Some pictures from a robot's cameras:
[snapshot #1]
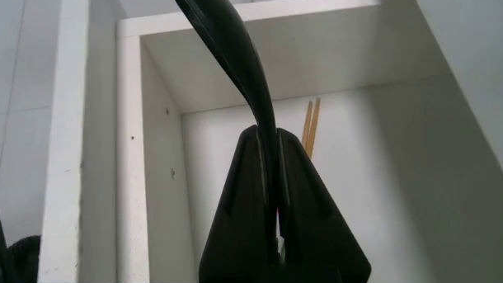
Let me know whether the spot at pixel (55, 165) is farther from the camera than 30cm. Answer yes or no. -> No.
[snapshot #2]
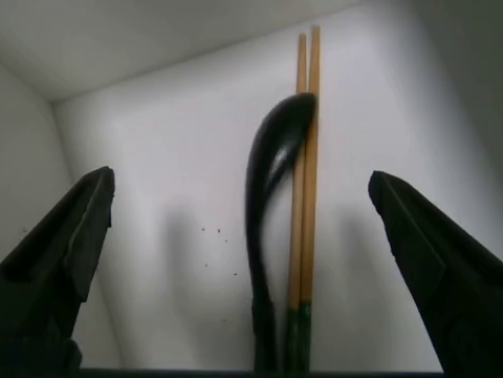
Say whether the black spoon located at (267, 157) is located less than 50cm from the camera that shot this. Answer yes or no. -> Yes.
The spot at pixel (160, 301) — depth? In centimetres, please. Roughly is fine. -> 19cm.
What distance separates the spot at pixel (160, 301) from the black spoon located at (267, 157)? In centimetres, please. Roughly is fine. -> 10cm.
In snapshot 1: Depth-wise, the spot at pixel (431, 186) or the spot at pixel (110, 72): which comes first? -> The spot at pixel (110, 72).
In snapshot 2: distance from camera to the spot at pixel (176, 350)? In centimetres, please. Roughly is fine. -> 19cm.
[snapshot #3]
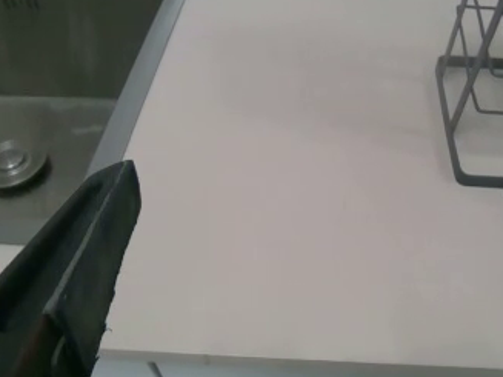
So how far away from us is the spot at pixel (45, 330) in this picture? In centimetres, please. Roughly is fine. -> 8cm.
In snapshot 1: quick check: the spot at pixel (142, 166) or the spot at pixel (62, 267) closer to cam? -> The spot at pixel (62, 267).
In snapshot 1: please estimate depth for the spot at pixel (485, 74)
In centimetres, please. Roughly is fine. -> 14cm.
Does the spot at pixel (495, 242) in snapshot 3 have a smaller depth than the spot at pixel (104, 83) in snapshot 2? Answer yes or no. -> No.
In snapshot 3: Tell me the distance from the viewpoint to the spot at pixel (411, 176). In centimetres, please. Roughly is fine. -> 38cm.
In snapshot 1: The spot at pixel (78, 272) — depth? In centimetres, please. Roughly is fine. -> 12cm.
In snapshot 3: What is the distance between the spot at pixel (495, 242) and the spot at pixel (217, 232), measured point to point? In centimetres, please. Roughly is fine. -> 20cm.
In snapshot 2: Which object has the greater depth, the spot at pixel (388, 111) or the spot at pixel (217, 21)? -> The spot at pixel (388, 111).
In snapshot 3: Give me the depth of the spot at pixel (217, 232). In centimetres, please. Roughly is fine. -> 36cm.
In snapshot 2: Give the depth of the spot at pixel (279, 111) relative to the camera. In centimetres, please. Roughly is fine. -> 21cm.
